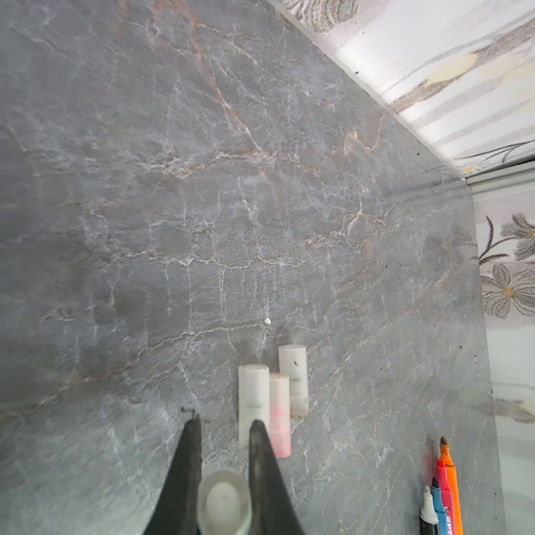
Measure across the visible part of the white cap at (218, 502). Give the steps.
Physical size ≈ 1.1 cm
Edge pixels: (197, 502), (250, 502)
Size in pixels = 250 - 197 = 53 px
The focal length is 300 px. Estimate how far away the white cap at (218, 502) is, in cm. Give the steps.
Distance = focal length * physical size / size in pixels = 300 * 1.1 / 53 = 6.2 cm
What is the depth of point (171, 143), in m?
0.140
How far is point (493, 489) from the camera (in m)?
0.476
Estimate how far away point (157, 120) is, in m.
0.136
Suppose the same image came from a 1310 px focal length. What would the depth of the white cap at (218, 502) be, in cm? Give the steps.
Distance = focal length * physical size / size in pixels = 1310 * 1.1 / 53 = 27.2 cm
